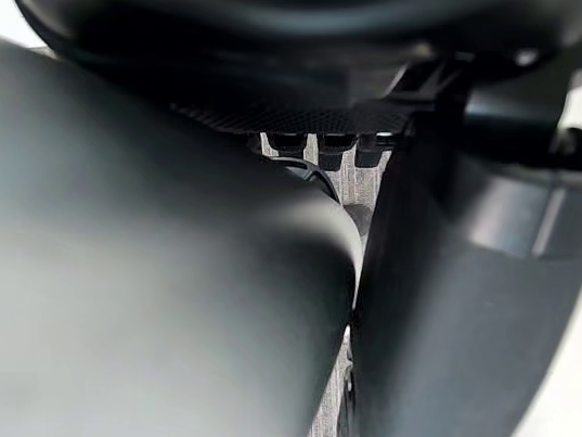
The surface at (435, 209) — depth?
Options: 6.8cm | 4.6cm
4.6cm
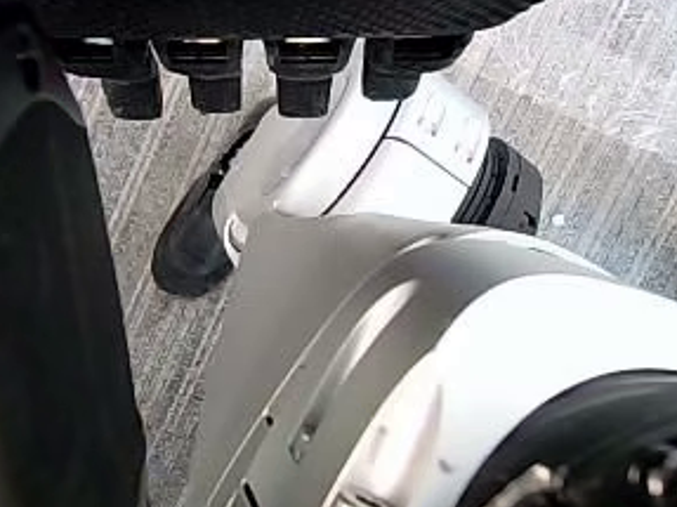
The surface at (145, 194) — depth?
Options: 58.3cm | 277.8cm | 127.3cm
58.3cm
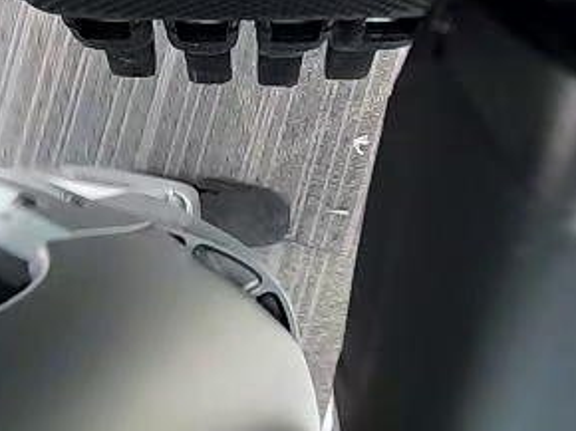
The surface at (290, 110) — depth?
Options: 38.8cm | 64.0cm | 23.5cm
64.0cm
